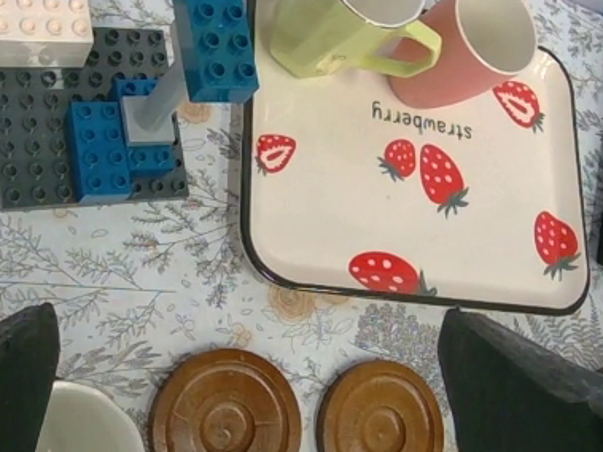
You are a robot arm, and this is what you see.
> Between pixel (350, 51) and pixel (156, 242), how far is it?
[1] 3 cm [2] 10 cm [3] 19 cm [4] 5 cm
3
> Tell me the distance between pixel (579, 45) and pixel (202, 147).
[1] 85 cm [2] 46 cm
2
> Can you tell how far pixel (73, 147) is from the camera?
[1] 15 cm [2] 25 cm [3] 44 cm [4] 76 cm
3
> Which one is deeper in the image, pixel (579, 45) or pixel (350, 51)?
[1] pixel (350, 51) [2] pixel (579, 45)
2
